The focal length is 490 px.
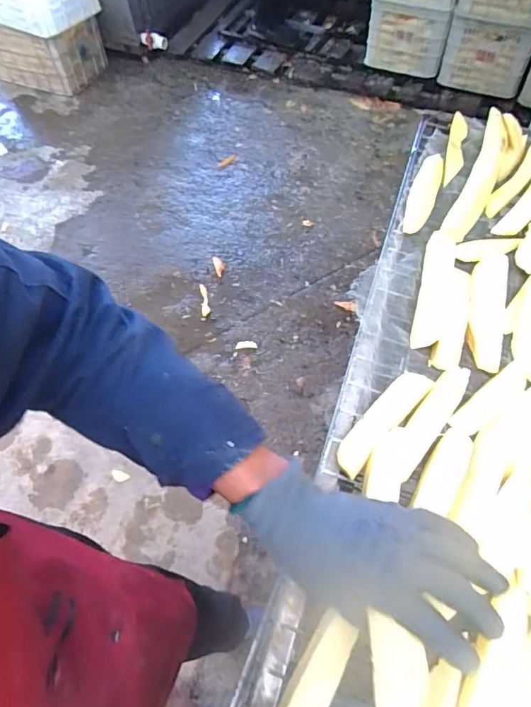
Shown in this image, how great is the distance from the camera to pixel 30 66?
7.602 ft

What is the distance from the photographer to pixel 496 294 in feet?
1.911

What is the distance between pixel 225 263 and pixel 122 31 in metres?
1.463

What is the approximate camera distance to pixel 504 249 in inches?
24.38

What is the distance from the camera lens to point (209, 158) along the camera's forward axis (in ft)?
6.844

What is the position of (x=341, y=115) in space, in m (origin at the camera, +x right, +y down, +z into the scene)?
(0.346, -1.079, 2.215)

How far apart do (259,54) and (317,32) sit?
318 millimetres

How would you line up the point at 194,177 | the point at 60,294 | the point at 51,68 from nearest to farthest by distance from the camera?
the point at 60,294 < the point at 194,177 < the point at 51,68

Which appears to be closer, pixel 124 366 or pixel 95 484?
pixel 124 366

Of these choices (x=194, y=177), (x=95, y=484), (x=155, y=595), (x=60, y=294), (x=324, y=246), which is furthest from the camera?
(x=194, y=177)

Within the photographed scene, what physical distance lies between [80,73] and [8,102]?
375 mm

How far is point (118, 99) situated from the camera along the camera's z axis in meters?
2.347

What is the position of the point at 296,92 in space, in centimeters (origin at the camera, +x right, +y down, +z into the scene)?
(14.8, -124.8, 233.6)

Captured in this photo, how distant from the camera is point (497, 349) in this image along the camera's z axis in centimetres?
54.1

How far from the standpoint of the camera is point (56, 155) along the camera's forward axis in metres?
2.152

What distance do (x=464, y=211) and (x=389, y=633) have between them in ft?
1.728

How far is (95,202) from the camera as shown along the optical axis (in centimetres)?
196.2

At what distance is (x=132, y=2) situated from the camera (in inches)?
86.62

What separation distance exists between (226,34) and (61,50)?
779 millimetres

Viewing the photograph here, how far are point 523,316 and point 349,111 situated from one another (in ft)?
6.493

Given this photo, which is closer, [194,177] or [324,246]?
[324,246]

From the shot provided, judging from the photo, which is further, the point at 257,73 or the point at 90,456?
the point at 257,73

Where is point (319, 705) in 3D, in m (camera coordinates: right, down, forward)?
(0.039, 0.259, 0.354)
